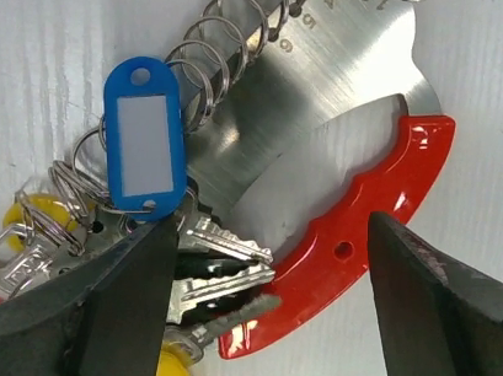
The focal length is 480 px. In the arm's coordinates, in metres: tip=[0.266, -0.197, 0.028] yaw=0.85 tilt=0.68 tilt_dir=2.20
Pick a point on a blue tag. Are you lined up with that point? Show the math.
Blue tag: at (144, 137)
Where the gripper would land if lowered vertically: (261, 208)
Offset right in the picture: about -0.036 m
Offset up in the picture: about 0.029 m
Picture right, in the arm's axes = (cos(yaw), sin(yaw)) = (cos(0.85), sin(0.85)) = (0.660, 0.751)
Picture up, in the arm's axes = (-sin(yaw), cos(yaw)) = (-0.751, 0.660)
Move = offset right * picture right + offset up * picture up = -0.036 * (0.660, 0.751) + 0.029 * (-0.751, 0.660) = (-0.046, -0.008) m
New position = tip + move = (0.266, -0.197) + (-0.046, -0.008) = (0.220, -0.205) m
Distance to move = sqrt((-0.046)^2 + (-0.008)^2) = 0.047 m
Lined up (within 0.02 m)? 0.047 >= 0.02, so no
